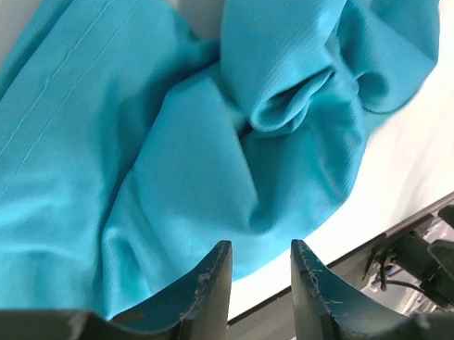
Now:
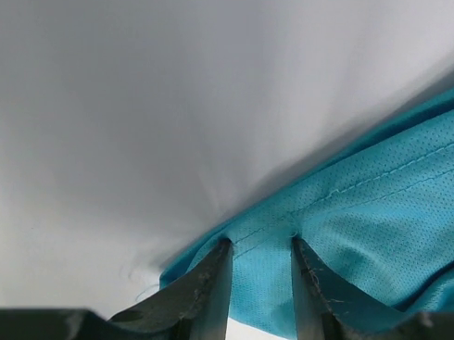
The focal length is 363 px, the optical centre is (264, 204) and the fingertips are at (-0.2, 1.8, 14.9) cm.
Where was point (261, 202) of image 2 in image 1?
out of view
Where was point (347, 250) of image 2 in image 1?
[27, 253]
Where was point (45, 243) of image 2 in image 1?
out of view
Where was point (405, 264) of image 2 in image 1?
[71, 241]
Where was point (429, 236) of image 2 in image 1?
[67, 214]
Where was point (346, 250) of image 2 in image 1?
[27, 254]
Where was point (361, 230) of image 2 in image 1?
[16, 232]
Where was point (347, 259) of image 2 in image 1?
[35, 260]
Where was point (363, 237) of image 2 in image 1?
[22, 236]
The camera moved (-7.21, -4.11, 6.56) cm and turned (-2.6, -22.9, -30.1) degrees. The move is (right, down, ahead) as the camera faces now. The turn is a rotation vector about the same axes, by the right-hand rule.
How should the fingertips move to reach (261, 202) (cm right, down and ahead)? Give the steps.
Same point in image 1: out of view, so can't triangulate
Estimated depth ~ 13.2 cm
Right of the camera = (x - centre x) * depth / focal length = (261 - 264) * 13.2 / 363 = -0.1 cm
Down from the camera = (y - centre y) * depth / focal length = (202 - 204) * 13.2 / 363 = -0.1 cm
Offset = (right, down, depth) - fingertips = (-0.1, -0.1, 13.2) - (-0.2, 1.8, 14.9) = (0.1, -1.9, -1.7) cm
Between the fingers? no
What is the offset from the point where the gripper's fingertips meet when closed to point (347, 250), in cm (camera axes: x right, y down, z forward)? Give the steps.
Same point in image 1: (27, 253)
Lens distortion: small
With the camera's turn undone = (27, 253) rotated by (2.6, 22.9, 30.1) degrees = (203, 158)
Disparity in x = 203 - 347 = -144 px
Pixels from centre = 203 - 264 = -61 px
Depth = (focal length * move right - pixels from centre * move ahead) / disparity = (363 * (-7.21) - (-61) * 6.56) / (-144) = (-2617.23 - (-400.16)) / (-144) = -2217.07 / (-144) = 15.4 cm
Right of the camera = (x - centre x) * depth / focal length = (347 - 264) * 15.4 / 363 = 3.5 cm
Down from the camera = (y - centre y) * depth / focal length = (250 - 204) * 15.4 / 363 = 2.0 cm
Offset = (right, down, depth) - fingertips = (3.5, 2.0, 15.4) - (-0.2, 1.8, 14.9) = (3.7, 0.2, 0.5) cm
Between the fingers? maybe
